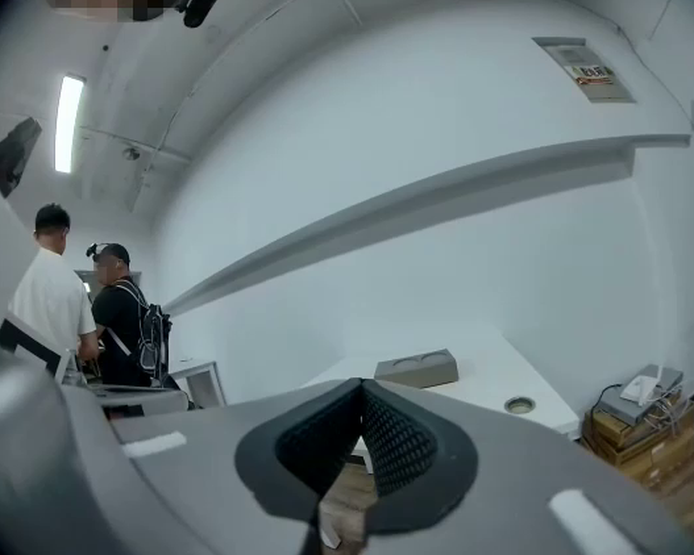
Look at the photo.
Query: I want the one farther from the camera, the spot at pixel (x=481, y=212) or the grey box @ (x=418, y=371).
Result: The spot at pixel (x=481, y=212)
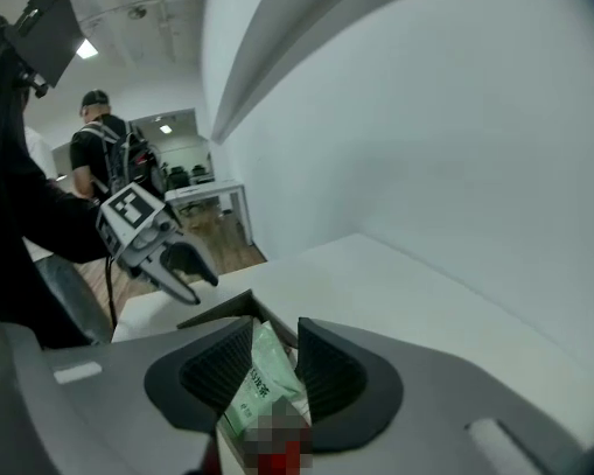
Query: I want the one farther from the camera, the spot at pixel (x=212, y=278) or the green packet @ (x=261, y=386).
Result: The spot at pixel (x=212, y=278)
